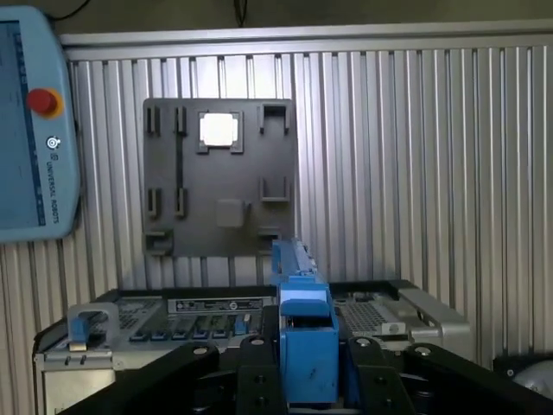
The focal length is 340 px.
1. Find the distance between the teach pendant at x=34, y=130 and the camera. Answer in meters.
0.427 meters
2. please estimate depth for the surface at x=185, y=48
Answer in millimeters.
462 millimeters
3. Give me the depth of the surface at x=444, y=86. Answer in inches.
18.8 inches
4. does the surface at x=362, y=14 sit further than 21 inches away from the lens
yes
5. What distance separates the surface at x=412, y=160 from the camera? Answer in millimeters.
479 millimeters
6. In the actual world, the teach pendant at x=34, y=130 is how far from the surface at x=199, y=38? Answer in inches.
9.6 inches
